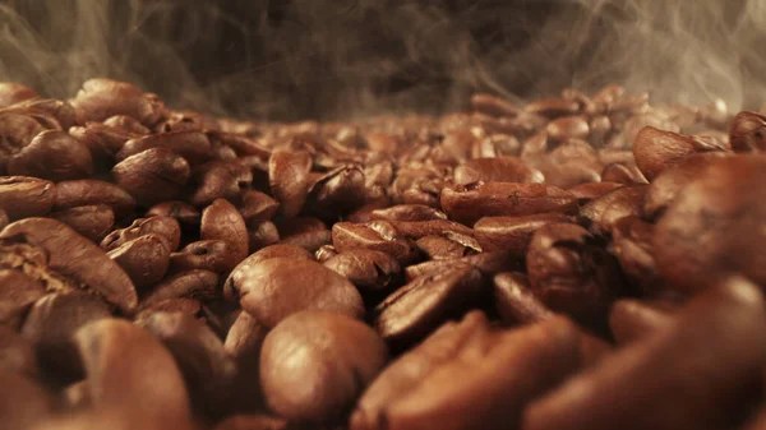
I'd like to know the distance between the glossy coffee bean near <318, 364> and the roasted coffee bean near <291, 290>. (Unit: centimetres) Just the number.
1.1
How far off is the glossy coffee bean near <318, 364> from whoever took this picture, in centimetres? Just the number.
4.3
What distance is the roasted coffee bean near <291, 290> from the camera at, in centimetres? Just the number.
5.2
How far off is the spot at pixel <741, 323> from whoever took this picture, in centimetres? Just the number.
3.2
